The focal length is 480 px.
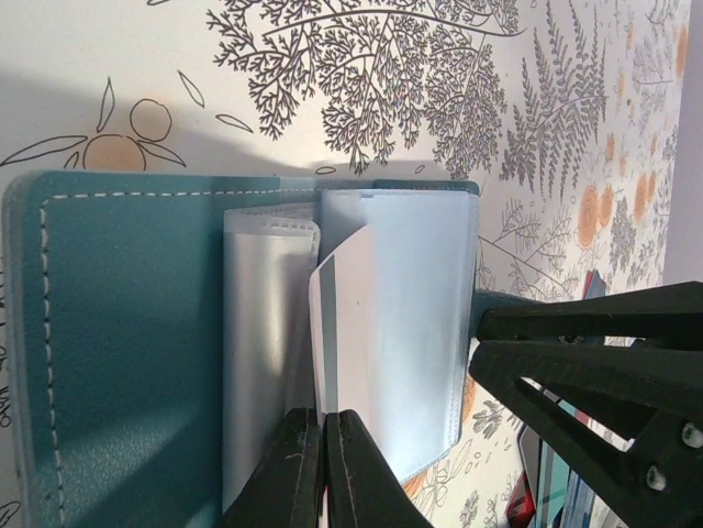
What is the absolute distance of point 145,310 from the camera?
0.083 m

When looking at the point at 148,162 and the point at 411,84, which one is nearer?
the point at 148,162

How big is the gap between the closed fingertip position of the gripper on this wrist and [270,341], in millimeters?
21

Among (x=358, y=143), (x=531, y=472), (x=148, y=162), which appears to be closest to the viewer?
(x=148, y=162)

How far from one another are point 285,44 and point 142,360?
0.077 m

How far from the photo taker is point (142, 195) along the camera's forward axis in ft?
0.265

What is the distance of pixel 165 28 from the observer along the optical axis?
0.088 metres

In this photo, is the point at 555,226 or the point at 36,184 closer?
the point at 36,184

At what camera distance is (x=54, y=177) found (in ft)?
0.227

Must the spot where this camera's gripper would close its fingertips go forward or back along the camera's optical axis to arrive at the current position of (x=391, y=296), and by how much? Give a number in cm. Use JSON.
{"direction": "forward", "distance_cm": 4.4}

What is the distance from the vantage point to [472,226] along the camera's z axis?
0.170 metres

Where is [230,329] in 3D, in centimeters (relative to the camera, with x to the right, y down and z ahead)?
(-2.5, 1.3, 9.6)

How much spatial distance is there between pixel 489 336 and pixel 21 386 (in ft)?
0.529

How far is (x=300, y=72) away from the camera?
11.5cm

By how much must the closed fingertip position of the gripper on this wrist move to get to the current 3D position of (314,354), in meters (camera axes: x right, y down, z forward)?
(-0.003, -0.014, 0.009)

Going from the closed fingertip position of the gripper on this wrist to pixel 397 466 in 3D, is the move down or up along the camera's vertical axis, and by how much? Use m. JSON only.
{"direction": "down", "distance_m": 0.031}

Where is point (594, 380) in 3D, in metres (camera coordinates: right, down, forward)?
(0.077, 0.037, 0.156)

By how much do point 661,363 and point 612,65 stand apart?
0.784 ft

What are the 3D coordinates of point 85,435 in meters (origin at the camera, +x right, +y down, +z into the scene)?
(-0.045, 0.029, 0.077)

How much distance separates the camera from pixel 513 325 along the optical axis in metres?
0.186

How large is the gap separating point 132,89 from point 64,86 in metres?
0.012

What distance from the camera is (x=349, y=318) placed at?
0.120 metres

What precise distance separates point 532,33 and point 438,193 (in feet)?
0.382

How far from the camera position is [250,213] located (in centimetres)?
10.0

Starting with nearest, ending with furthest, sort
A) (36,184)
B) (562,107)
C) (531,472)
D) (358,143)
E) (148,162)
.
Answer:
(36,184)
(148,162)
(358,143)
(562,107)
(531,472)

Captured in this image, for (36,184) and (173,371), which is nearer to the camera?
(36,184)
